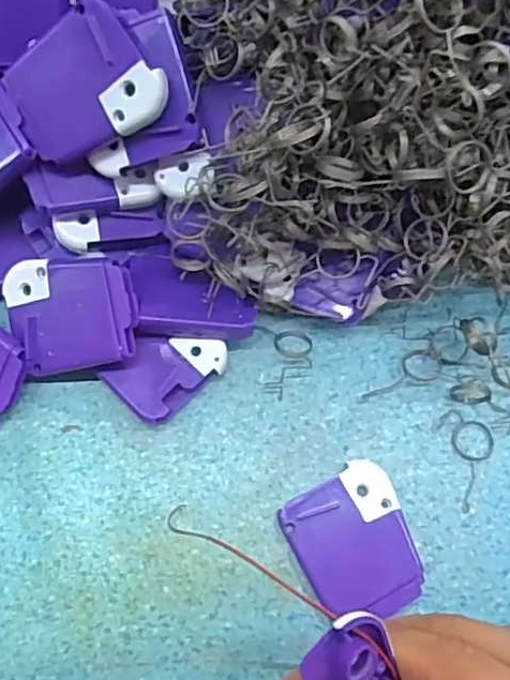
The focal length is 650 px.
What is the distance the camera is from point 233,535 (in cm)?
29.1

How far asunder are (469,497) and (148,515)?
0.147 m

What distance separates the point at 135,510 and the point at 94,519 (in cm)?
1.9

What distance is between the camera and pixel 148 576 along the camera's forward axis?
0.931ft

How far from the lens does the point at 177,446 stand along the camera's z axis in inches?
11.82

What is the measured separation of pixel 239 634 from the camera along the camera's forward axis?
27.9 cm

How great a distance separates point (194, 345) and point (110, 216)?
0.072m

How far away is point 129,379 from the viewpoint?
0.961 feet

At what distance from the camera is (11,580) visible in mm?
280

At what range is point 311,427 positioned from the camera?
30.6 centimetres

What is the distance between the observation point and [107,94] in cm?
26.0

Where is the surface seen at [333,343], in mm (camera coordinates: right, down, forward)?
(38, 2, 319)

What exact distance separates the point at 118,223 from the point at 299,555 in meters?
0.172

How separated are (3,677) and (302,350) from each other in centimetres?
19.4

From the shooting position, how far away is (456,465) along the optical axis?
30.5cm

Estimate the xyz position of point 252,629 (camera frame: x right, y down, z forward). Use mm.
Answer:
(-1, 125, 280)

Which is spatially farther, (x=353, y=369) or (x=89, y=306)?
(x=353, y=369)

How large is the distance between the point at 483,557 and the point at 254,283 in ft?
0.526

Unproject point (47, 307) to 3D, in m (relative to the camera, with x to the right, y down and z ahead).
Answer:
(-0.094, -0.015, 0.290)

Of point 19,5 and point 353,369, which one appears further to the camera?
point 353,369

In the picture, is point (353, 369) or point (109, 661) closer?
point (109, 661)
